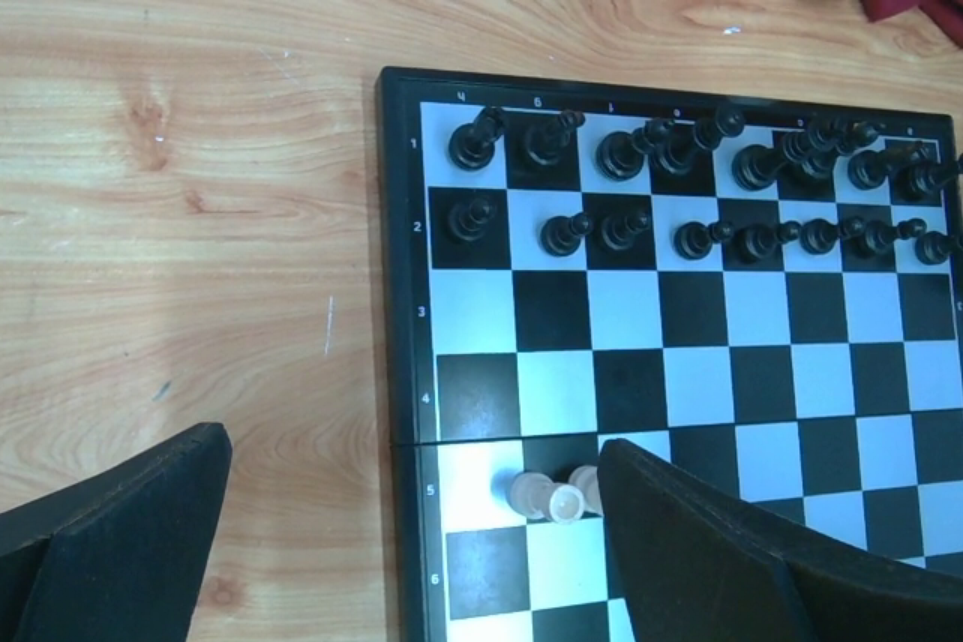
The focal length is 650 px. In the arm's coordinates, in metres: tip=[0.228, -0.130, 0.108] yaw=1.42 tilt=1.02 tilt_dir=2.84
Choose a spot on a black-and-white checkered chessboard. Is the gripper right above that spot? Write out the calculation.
Black-and-white checkered chessboard: pixel (779, 368)
Going straight down, the gripper lands at: (349, 448)
Error right in the picture ≈ 0.179 m
Error up in the picture ≈ 0.036 m
Picture right, in the arm's axes = (cos(yaw), sin(yaw)) = (cos(1.42), sin(1.42)) = (0.150, 0.989)
Picture up, in the arm's axes = (-sin(yaw), cos(yaw)) = (-0.989, 0.150)
Move = error right × picture right + error up × picture up = 0.179 × (0.150, 0.989) + 0.036 × (-0.989, 0.150) = (-0.009, 0.182) m
New position = tip + move = (0.228, -0.130) + (-0.009, 0.182) = (0.219, 0.052) m
Length of the move = √((-0.009)² + 0.182²) = 0.182 m
Lined up (within 0.02 m)? 0.182 ≥ 0.02, so no
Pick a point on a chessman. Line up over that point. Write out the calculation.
Chessman: pixel (833, 149)
Going straight down, the gripper lands at: (349, 448)
Error right in the picture ≈ 0.194 m
Error up in the picture ≈ 0.128 m
Picture right, in the arm's axes = (cos(yaw), sin(yaw)) = (cos(1.42), sin(1.42)) = (0.150, 0.989)
Picture up, in the arm's axes = (-sin(yaw), cos(yaw)) = (-0.989, 0.150)
Move = error right × picture right + error up × picture up = 0.194 × (0.150, 0.989) + 0.128 × (-0.989, 0.150) = (-0.097, 0.211) m
New position = tip + move = (0.228, -0.130) + (-0.097, 0.211) = (0.131, 0.081) m
Length of the move = √((-0.097)² + 0.211²) = 0.232 m
Already lined up (within 0.02 m)? 0.232 ≥ 0.02, so no
